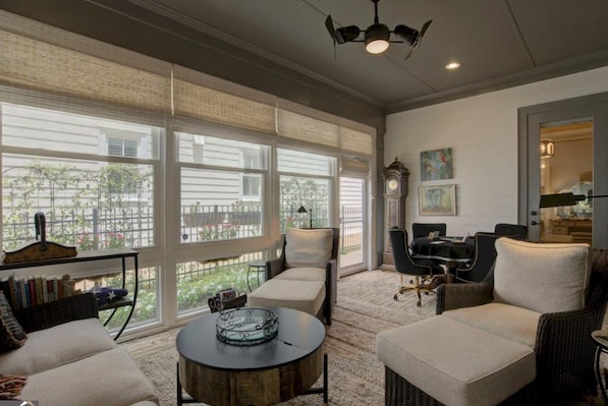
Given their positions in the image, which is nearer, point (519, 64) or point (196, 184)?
point (196, 184)

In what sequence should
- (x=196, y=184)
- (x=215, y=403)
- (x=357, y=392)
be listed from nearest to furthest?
1. (x=215, y=403)
2. (x=357, y=392)
3. (x=196, y=184)

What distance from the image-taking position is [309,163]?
465 centimetres

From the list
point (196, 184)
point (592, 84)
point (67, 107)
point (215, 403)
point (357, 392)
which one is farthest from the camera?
point (592, 84)

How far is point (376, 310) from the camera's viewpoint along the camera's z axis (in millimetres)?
3537

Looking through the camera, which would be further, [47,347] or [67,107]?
[67,107]

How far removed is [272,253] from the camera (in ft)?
13.2

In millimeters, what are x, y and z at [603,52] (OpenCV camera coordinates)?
(3718, -1873, 3908)

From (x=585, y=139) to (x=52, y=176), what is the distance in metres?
6.51

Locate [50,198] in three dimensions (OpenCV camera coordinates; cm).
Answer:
(-207, -3, 248)

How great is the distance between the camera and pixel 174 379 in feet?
7.13

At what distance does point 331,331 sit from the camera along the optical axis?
3.00 m

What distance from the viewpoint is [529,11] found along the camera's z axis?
3.09 metres

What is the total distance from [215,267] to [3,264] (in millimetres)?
1839

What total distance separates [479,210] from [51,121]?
5462 mm

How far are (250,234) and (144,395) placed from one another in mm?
2581

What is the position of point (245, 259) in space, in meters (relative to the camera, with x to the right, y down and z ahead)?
(-0.73, 0.71, 3.82)

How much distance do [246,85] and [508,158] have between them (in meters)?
3.94

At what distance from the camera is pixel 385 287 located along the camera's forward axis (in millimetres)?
4505

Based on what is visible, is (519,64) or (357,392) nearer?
(357,392)

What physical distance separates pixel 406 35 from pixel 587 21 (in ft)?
7.04

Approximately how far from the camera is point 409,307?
12.0 feet

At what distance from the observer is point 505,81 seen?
468cm
